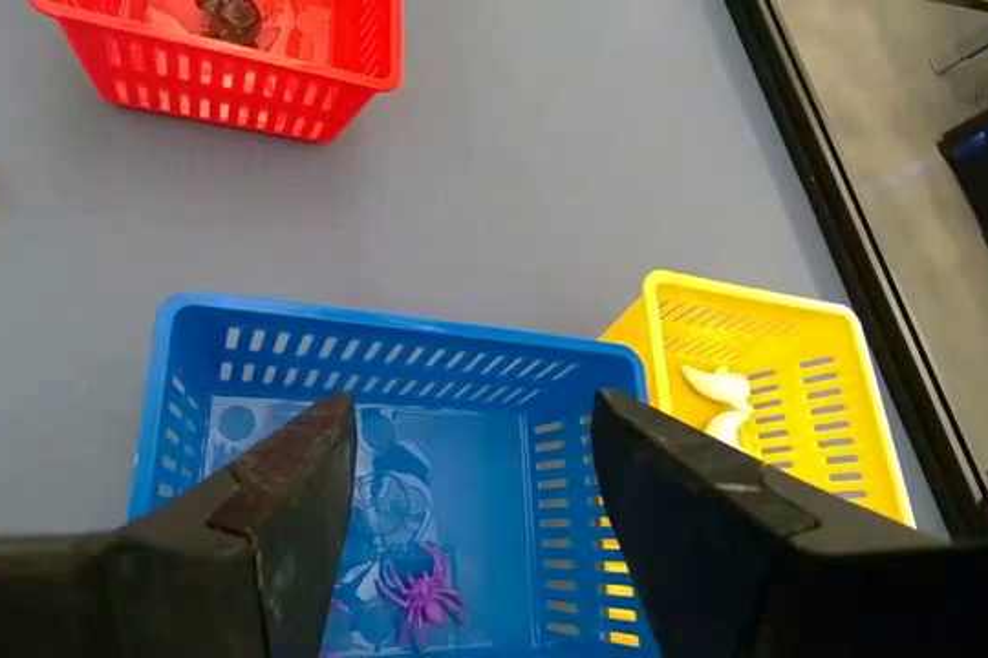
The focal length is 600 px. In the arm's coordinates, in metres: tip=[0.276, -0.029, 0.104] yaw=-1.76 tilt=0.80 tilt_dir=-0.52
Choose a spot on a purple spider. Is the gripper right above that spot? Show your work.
Purple spider: pixel (419, 594)
Spot straight below the gripper: (343, 492)
Error right in the picture: about 0.028 m
Error up in the picture: about -0.033 m
Picture right, in the arm's axes = (cos(yaw), sin(yaw)) = (cos(-1.76), sin(-1.76)) = (-0.188, -0.982)
Picture up, in the arm's axes = (-sin(yaw), cos(yaw)) = (0.982, -0.188)
Move = error right * picture right + error up * picture up = 0.028 * (-0.188, -0.982) + (-0.033) * (0.982, -0.188) = (-0.038, -0.021) m
Goal = tip + move = (0.276, -0.029) + (-0.038, -0.021) = (0.238, -0.050) m
Length of the move = sqrt((-0.038)^2 + (-0.021)^2) = 0.043 m
Lined up (within 0.02 m)? 0.043 >= 0.02, so no
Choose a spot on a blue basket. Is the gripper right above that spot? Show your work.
Blue basket: pixel (365, 373)
Spot straight below the gripper: (343, 492)
Error right in the picture: about 0.000 m
Error up in the picture: about 0.036 m
Picture right, in the arm's axes = (cos(yaw), sin(yaw)) = (cos(-1.76), sin(-1.76)) = (-0.188, -0.982)
Picture up, in the arm's axes = (-sin(yaw), cos(yaw)) = (0.982, -0.188)
Move = error right * picture right + error up * picture up = 0.000 * (-0.188, -0.982) + 0.036 * (0.982, -0.188) = (0.035, -0.007) m
Goal = tip + move = (0.276, -0.029) + (0.035, -0.007) = (0.311, -0.036) m
Length of the move = sqrt(0.035^2 + (-0.007)^2) = 0.036 m
Lined up (within 0.02 m)? 0.036 >= 0.02, so no
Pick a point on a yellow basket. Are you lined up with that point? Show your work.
Yellow basket: pixel (794, 366)
Spot straight below the gripper: (343, 492)
Error right in the picture: about 0.200 m
Error up in the picture: about 0.060 m
Picture right, in the arm's axes = (cos(yaw), sin(yaw)) = (cos(-1.76), sin(-1.76)) = (-0.188, -0.982)
Picture up, in the arm's axes = (-sin(yaw), cos(yaw)) = (0.982, -0.188)
Move = error right * picture right + error up * picture up = 0.200 * (-0.188, -0.982) + 0.060 * (0.982, -0.188) = (0.021, -0.208) m
Goal = tip + move = (0.276, -0.029) + (0.021, -0.208) = (0.297, -0.237) m
Length of the move = sqrt(0.021^2 + (-0.208)^2) = 0.209 m
Lined up (within 0.02 m)? 0.209 >= 0.02, so no
